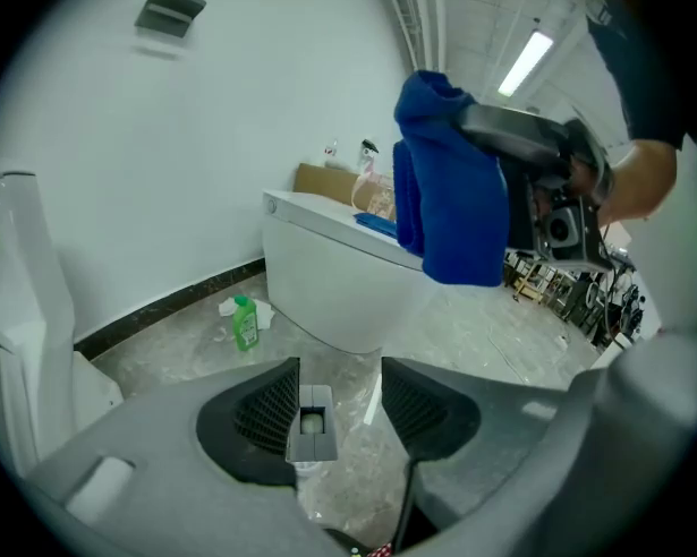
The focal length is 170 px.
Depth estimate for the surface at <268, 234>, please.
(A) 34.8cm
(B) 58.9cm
B
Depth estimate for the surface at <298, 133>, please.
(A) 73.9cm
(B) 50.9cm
A
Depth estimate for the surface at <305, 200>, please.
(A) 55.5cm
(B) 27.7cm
A
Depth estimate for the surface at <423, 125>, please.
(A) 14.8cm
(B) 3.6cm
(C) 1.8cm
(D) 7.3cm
D
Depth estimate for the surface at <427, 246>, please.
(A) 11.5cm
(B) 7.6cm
A
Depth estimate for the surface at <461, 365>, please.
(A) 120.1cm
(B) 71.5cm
B
